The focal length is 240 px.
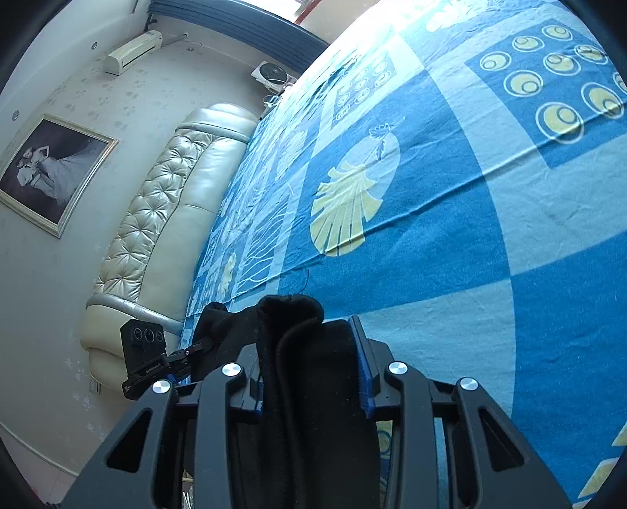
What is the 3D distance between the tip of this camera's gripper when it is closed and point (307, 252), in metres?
0.116

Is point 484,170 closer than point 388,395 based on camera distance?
No

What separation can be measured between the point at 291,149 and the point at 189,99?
2.008 metres

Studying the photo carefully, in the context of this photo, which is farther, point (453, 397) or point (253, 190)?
point (253, 190)

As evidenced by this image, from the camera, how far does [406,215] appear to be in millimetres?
145

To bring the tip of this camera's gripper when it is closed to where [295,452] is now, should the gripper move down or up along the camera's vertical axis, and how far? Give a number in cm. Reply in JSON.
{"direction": "down", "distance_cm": 5.7}

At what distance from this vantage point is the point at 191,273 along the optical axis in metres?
1.057

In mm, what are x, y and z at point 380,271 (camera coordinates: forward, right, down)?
(148, 41, 5)

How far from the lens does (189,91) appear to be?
1593mm

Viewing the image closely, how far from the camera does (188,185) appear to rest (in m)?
1.185

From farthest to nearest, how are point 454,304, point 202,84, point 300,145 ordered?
1. point 202,84
2. point 300,145
3. point 454,304

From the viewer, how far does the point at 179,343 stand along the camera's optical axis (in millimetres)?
901

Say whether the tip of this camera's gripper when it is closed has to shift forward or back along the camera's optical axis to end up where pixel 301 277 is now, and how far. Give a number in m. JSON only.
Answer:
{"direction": "forward", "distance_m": 0.097}

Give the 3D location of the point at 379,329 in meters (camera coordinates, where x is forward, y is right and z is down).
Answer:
(0.132, 0.037, 0.038)

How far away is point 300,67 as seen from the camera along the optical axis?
2.022 meters

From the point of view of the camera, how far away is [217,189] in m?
1.239

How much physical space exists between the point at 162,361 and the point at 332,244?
0.290 m

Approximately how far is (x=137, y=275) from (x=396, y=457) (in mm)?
1239

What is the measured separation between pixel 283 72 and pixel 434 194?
2.715 m

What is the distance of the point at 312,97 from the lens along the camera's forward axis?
50.6cm

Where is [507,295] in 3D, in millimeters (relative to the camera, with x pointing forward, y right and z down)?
(77, 81, 13)

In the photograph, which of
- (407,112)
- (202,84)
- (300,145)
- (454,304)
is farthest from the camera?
(202,84)

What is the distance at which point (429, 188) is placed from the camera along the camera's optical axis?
13.4 centimetres

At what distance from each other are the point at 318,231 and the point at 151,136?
193.1 cm

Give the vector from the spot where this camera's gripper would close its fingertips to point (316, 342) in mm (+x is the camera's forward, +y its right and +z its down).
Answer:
(-3, -1, 6)

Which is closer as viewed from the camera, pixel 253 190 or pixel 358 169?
pixel 358 169

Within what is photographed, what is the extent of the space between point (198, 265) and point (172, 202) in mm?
414
